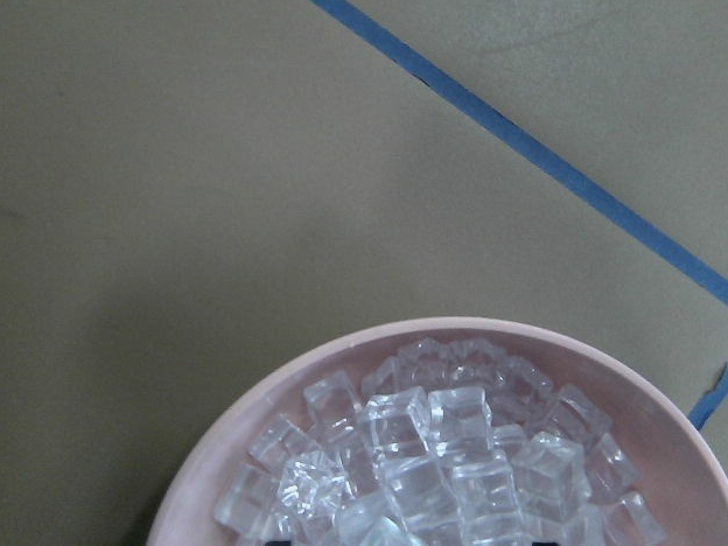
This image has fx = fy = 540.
<question>Which has more distance from the camera: the point at 390,194 or the point at 439,461?
(A) the point at 390,194
(B) the point at 439,461</question>
<answer>(A)</answer>
<question>From this vantage point, how far off is the point at 382,237?
(A) 46.7 cm
(B) 26.5 cm
(C) 82.4 cm</question>
<answer>(B)</answer>
<question>Tell me how far into the scene the point at 162,140 sits, measured from the camera.
(A) 26.0 cm
(B) 6.3 cm
(C) 3.1 cm
(D) 12.8 cm</question>
<answer>(A)</answer>
<question>What is the Euclidean distance between the point at 16,281 and the point at 364,291?
(A) 7.7 cm
(B) 16.9 cm</question>
<answer>(B)</answer>
